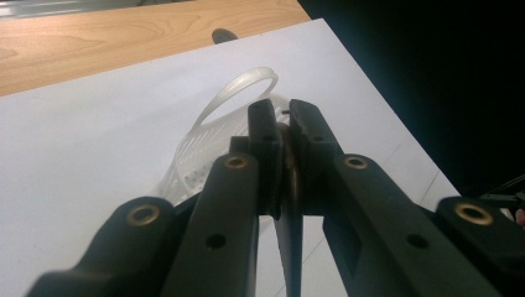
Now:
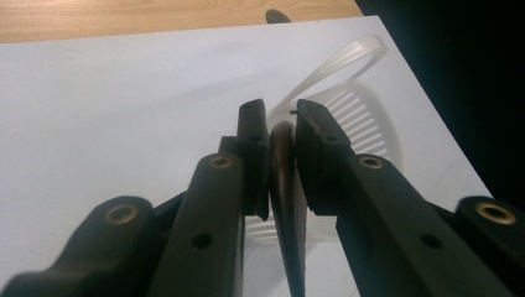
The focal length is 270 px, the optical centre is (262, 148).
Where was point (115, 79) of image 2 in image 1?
[76, 117]
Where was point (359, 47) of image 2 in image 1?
[243, 81]
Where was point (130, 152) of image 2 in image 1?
[95, 175]
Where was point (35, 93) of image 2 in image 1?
[9, 138]
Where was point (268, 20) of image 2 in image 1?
[214, 40]
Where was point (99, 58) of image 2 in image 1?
[61, 101]
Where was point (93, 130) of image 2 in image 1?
[61, 161]
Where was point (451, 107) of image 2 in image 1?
[400, 92]
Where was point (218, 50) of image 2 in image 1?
[166, 76]
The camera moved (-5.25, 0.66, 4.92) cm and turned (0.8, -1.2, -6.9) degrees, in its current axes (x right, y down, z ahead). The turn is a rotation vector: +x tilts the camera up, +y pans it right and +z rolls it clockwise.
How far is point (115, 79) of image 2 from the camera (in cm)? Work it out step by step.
In image 1: (76, 117)
Lens distortion: small
Without the rotation = (76, 117) rotated by (-0.8, 1.2, 6.9) degrees = (89, 100)
Shift in x = 89 − 115 = -26 px
Pixels from centre = 89 − 262 = -173 px
Depth = (focal length × move right − pixels from centre × move ahead) ÷ shift = (270 × (-5.25) − (-173) × 4.92) ÷ (-26) = (-1417.5 − (-851.16)) ÷ (-26) = -566.34 ÷ (-26) = 21.8 cm
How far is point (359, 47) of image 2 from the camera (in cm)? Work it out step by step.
In image 1: (243, 81)
Lens distortion: small
Without the rotation = (243, 81) rotated by (-0.8, 1.2, 6.9) degrees = (257, 84)
Shift in x = 257 − 359 = -102 px
Pixels from centre = 257 − 262 = -5 px
Depth = (focal length × move right − pixels from centre × move ahead) ÷ shift = (270 × (-5.25) − (-5) × 4.92) ÷ (-102) = (-1417.5 − (-24.6)) ÷ (-102) = -1392.9 ÷ (-102) = 13.7 cm
